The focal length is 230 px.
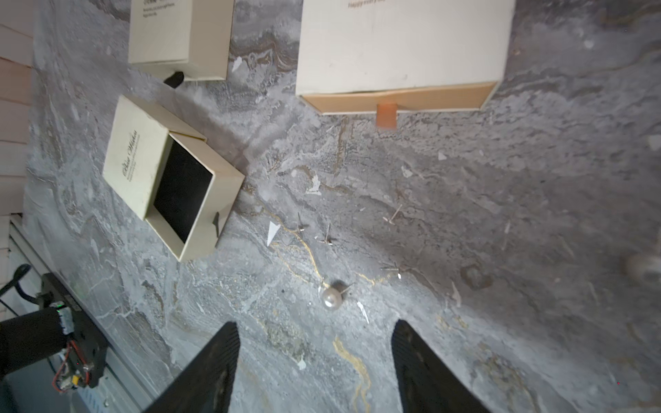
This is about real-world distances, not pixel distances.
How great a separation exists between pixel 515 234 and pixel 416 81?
0.087 meters

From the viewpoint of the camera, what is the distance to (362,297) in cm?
15.1

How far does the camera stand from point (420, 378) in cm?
7.2

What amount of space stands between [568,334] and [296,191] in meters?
0.162

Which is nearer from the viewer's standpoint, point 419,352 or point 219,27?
point 419,352

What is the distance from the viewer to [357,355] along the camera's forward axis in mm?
154

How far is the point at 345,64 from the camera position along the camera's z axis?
4.54 inches

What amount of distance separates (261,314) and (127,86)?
28.1 centimetres

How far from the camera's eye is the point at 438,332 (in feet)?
0.434

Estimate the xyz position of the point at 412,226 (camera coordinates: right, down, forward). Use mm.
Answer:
(56, 13, 137)

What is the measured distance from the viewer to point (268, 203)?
0.599ft

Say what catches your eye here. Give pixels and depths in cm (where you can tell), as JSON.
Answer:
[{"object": "pearl earring", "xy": [332, 297], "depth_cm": 15.0}, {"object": "blurred pearl", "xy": [644, 268]}]

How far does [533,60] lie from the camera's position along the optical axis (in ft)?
0.364

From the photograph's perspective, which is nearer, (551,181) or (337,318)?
(551,181)

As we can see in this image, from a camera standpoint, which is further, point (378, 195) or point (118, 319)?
point (118, 319)

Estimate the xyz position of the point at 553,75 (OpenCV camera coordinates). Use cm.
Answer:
(11.1, -5.6, 10.8)

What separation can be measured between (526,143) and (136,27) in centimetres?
28.6

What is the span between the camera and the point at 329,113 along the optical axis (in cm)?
15.5
